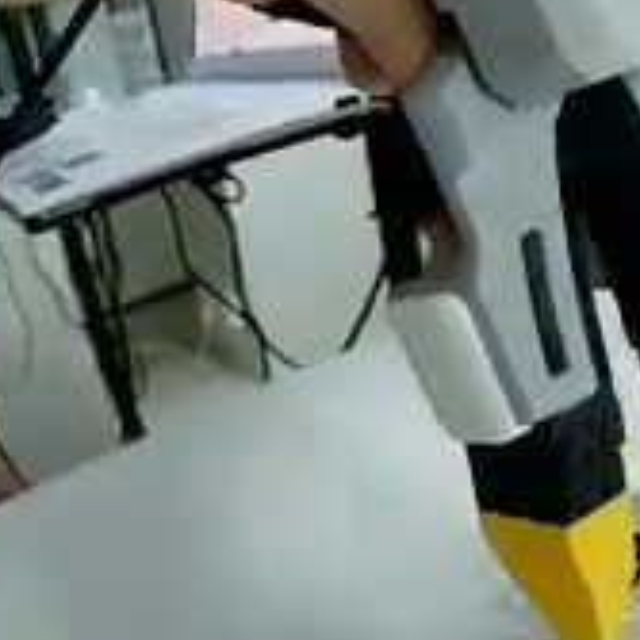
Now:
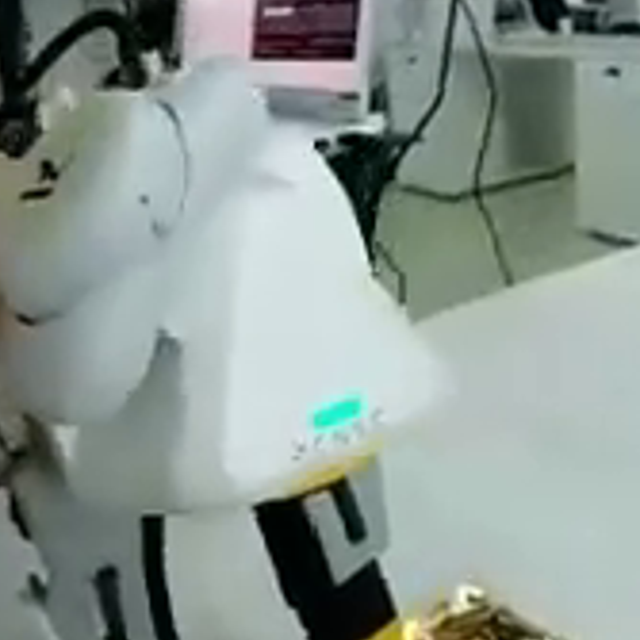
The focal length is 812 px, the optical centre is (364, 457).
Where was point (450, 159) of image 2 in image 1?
hidden
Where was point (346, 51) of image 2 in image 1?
out of view
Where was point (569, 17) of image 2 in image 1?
hidden
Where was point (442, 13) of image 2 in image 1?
hidden
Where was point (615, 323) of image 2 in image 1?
out of view
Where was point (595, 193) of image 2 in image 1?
out of view
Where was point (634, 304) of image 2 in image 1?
out of view
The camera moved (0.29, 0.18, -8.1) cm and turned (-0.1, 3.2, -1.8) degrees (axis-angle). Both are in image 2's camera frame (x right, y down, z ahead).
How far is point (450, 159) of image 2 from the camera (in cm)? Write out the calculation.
In image 1: hidden, so can't triangulate
Depth ≈ 354.4 cm
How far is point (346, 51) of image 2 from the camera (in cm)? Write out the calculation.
In image 1: out of view, so can't triangulate
Depth ≈ 53.1 cm
